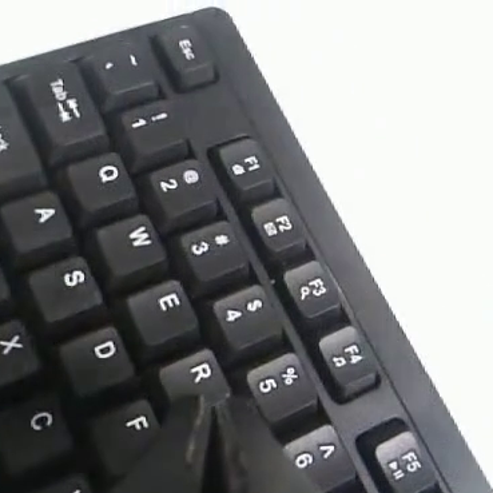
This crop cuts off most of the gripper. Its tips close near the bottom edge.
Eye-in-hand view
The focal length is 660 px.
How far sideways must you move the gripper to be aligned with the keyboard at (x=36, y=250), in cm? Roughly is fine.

Left by 4 cm

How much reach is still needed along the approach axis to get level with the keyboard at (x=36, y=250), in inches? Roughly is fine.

2 in

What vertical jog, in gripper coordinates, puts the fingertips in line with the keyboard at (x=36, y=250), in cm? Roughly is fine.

Up by 3 cm

